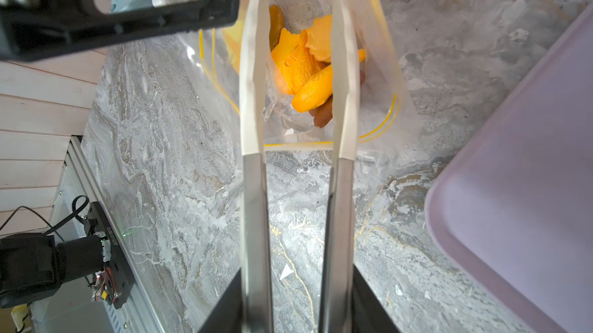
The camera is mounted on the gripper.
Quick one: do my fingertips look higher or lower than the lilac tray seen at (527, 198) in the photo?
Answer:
lower
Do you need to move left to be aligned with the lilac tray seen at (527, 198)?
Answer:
no
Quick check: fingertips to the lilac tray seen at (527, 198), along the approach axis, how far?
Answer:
49 millimetres
